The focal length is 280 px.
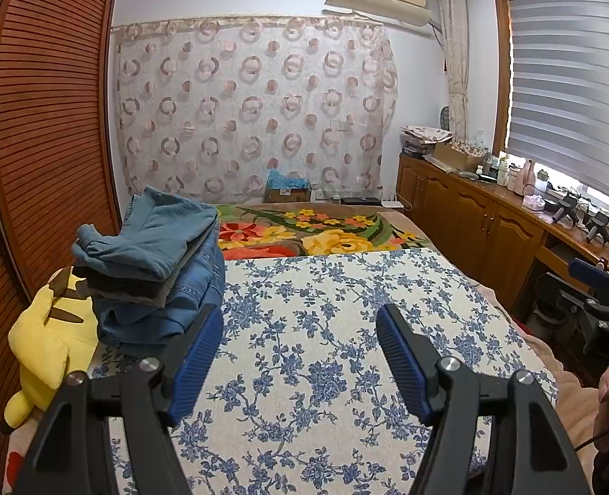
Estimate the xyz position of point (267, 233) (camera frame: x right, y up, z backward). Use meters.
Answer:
(-0.176, 0.064, -1.295)

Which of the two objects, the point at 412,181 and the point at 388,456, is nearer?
the point at 388,456

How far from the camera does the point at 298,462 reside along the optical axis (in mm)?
220

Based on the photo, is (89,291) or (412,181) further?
(412,181)

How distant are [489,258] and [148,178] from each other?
2.519m

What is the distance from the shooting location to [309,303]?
45.0cm

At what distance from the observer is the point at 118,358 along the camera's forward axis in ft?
0.990

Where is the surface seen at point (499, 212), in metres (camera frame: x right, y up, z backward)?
(1.104, 0.189, -1.274)

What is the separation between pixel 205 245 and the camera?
0.421m

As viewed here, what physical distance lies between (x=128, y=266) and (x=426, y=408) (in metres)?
0.308

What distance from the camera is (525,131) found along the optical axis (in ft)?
4.417

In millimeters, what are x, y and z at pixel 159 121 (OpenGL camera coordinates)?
(-1121, 966, -1762)

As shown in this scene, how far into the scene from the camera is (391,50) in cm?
181.0

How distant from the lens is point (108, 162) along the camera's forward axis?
1013 mm

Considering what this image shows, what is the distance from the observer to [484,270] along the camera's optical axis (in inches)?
56.24

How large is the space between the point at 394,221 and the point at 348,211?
0.897ft

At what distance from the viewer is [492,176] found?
1.570 m

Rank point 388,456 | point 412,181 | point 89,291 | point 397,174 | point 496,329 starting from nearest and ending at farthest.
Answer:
point 388,456 < point 89,291 < point 496,329 < point 412,181 < point 397,174

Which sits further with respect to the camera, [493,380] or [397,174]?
[397,174]

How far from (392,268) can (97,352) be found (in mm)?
557

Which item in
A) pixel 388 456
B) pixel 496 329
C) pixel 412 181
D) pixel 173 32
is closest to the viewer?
pixel 388 456

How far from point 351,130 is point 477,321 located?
1.991 metres

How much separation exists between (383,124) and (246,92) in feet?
3.748
